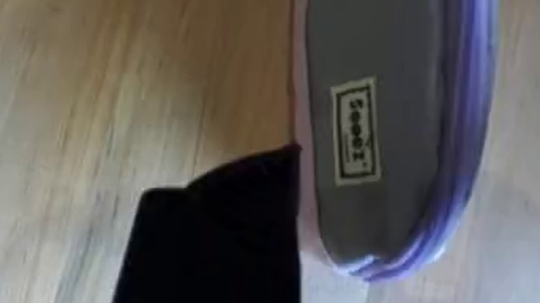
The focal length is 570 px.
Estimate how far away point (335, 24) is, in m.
0.230
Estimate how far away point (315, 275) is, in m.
0.266
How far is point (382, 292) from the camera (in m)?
0.267
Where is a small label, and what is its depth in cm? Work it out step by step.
Pixel: (356, 117)
Edge pixels: (352, 82), (358, 183)
Span in the image = √((358 - 352)² + (183 - 82)²) = 101 px
True span ≈ 3.8 cm
Depth = focal length · true span / span in the image = 570 · 3.8 / 101 = 21.4 cm
